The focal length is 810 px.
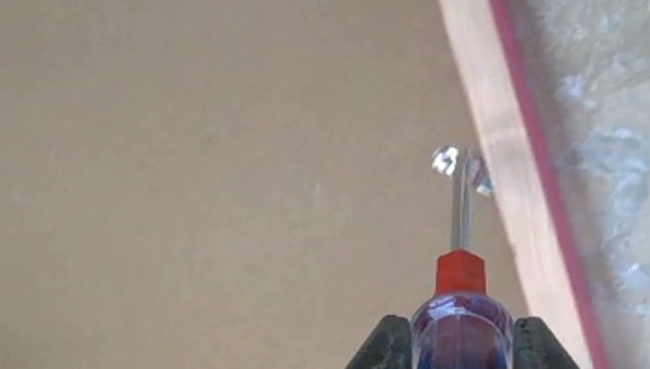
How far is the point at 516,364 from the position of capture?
0.426 ft

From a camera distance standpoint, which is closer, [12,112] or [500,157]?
[500,157]

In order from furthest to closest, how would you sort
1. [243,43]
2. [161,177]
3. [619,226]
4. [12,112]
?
[12,112], [161,177], [243,43], [619,226]

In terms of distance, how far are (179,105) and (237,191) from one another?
36 mm

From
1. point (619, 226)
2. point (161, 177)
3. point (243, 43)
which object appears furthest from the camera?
point (161, 177)

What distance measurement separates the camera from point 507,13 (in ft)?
0.811

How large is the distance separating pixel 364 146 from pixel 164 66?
79mm

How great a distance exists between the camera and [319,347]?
0.934 ft

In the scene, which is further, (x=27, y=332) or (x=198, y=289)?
(x=27, y=332)

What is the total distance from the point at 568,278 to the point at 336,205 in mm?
82

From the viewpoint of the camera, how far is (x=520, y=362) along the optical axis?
123 mm

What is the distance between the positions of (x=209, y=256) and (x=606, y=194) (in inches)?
5.58

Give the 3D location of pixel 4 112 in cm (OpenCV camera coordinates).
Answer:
(-11.8, -2.6, 33.5)

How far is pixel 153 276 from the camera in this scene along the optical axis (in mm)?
312

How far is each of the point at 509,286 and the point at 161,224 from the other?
130 millimetres

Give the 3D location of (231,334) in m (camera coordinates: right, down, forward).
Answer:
(-0.032, 0.054, 0.300)

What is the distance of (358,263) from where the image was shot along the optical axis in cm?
27.4

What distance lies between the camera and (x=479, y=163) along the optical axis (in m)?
0.251

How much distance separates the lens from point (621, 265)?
0.240 m

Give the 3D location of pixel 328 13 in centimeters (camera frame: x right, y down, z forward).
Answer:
(0.3, -5.4, 26.8)

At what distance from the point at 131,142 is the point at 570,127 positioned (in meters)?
0.158

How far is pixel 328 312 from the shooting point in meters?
0.282

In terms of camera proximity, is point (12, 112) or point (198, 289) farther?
point (12, 112)
